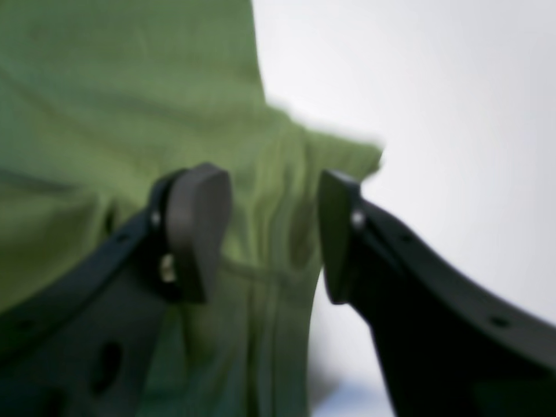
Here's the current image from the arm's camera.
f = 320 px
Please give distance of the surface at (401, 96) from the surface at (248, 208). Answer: I'd say 5 inches.
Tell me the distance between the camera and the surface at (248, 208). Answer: It's about 7 inches away.
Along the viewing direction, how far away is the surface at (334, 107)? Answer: About 8 inches.
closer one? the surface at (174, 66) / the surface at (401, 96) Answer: It's the surface at (174, 66).
